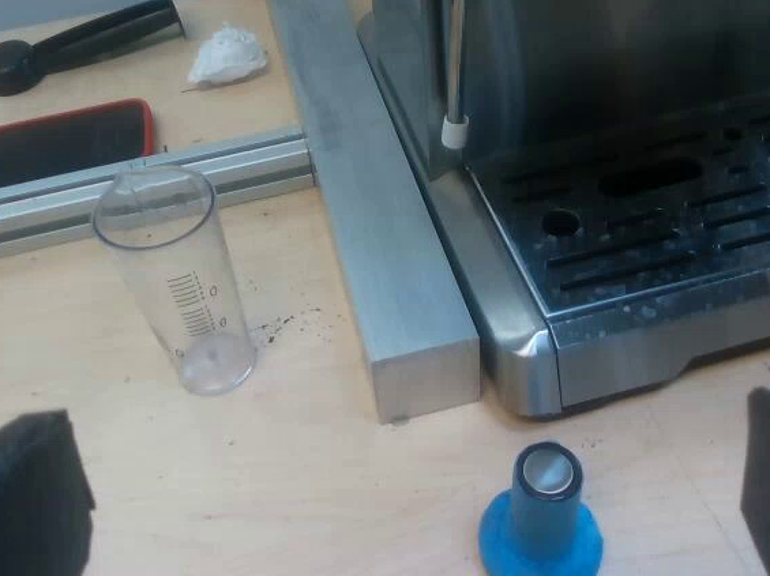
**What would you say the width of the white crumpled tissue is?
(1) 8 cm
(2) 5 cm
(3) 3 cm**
(2) 5 cm

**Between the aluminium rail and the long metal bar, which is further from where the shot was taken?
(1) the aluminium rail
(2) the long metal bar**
(1) the aluminium rail

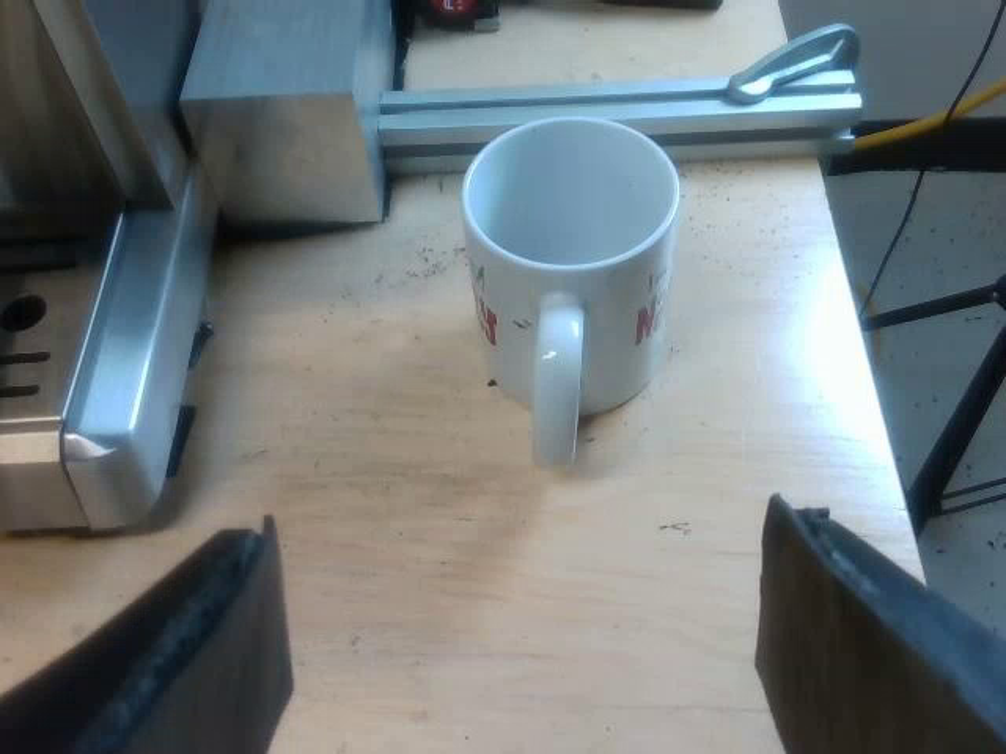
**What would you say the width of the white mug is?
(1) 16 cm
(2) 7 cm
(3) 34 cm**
(2) 7 cm

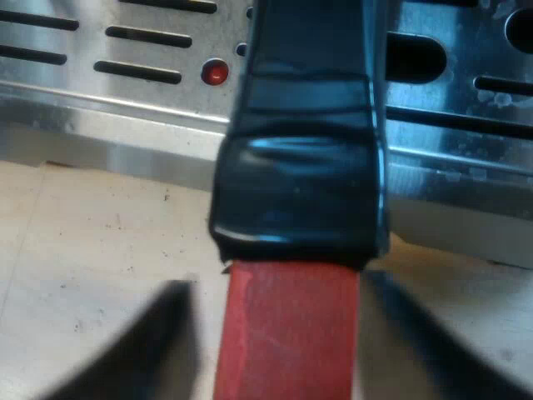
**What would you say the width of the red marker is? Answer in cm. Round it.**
1 cm.

